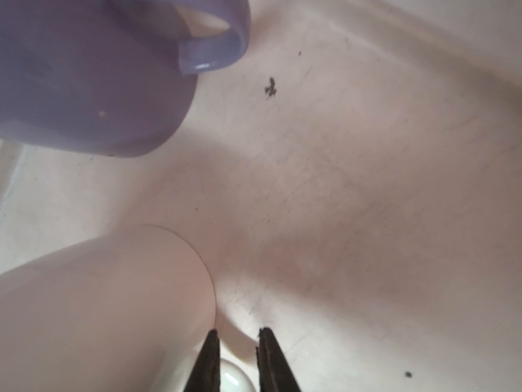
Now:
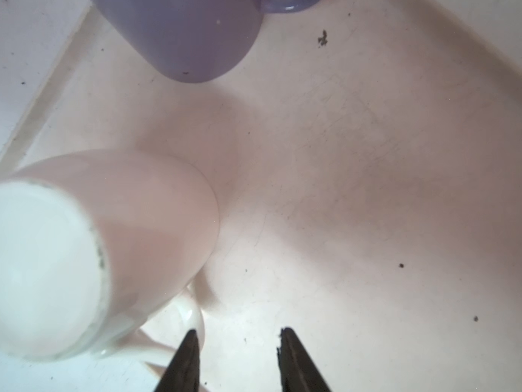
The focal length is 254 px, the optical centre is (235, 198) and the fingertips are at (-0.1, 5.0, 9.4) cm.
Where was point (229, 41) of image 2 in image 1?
[145, 117]
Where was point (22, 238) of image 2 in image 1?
out of view
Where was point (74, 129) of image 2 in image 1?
[26, 217]
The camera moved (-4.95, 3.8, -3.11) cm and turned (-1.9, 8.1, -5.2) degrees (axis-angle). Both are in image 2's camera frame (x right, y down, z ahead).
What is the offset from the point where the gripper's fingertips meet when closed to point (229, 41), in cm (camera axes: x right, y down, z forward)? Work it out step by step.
In image 1: (145, 117)
Lens distortion: small
Corrected for the turn = (145, 117) rotated by (1.9, -8.1, 5.2) degrees = (110, 92)
Parallax in x = 110 - 229 = -119 px
Pixels from centre = 110 - 235 = -125 px
Depth = (focal length * move right - pixels from centre * move ahead) / parallax = (254 * (-4.95) - (-125) * (-3.11)) / (-119) = (-1257.3 - 388.75) / (-119) = -1646.05 / (-119) = 13.8 cm
Right of the camera ~ -0.3 cm
Down from the camera ~ -8.0 cm
Offset = (right, down, depth) - fingertips = (-0.3, -8.0, 13.8) - (-0.1, 5.0, 9.4) = (-0.2, -13.0, 4.4) cm
Between the fingers? no
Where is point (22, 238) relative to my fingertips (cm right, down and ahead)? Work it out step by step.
In image 1: out of view, so can't triangulate
Depth by eye ~ 7.5 cm
Right of the camera = (x - centre x) * depth / focal length = (22 - 235) * 7.5 / 254 = -6.3 cm
Down from the camera = (y - centre y) * depth / focal length = (238 - 198) * 7.5 / 254 = 1.2 cm
Offset = (right, down, depth) - fingertips = (-6.3, 1.2, 7.5) - (-0.1, 5.0, 9.4) = (-6.2, -3.8, -1.9) cm
Between the fingers? no
